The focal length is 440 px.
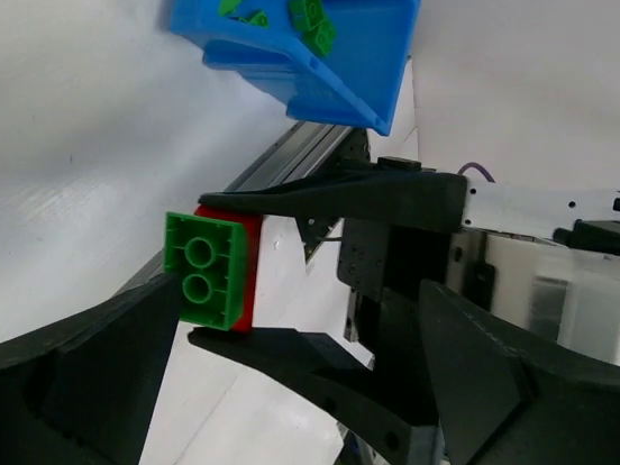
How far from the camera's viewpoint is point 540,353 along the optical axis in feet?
0.267

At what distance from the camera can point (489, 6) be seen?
2.113 ft

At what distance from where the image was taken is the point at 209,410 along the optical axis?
49.3 centimetres

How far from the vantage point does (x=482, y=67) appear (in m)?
0.705

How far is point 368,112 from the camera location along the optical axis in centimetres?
42.7

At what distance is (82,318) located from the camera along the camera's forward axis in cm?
10.1

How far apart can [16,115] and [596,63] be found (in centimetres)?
70.3

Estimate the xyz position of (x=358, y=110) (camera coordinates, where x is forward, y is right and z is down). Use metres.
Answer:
(0.412, 0.046, -0.114)

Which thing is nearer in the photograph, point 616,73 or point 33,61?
point 33,61

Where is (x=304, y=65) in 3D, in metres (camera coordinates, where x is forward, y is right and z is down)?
(0.327, -0.004, -0.123)

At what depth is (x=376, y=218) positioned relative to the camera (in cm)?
17.5

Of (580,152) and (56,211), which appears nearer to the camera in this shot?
(56,211)

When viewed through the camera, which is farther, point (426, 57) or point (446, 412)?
point (426, 57)

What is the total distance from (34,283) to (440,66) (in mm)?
677

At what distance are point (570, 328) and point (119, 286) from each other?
33.5 cm

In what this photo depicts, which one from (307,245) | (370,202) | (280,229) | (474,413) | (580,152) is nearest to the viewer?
(474,413)

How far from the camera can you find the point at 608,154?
68.7 centimetres

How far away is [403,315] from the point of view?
189 mm

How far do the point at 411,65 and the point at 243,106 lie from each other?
436mm

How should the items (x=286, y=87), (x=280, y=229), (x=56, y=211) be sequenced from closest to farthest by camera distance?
(x=56, y=211) → (x=286, y=87) → (x=280, y=229)

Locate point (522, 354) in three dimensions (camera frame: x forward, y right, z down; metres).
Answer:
(0.080, 0.039, 0.023)

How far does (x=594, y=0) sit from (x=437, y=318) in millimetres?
655

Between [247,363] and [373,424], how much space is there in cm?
6.5
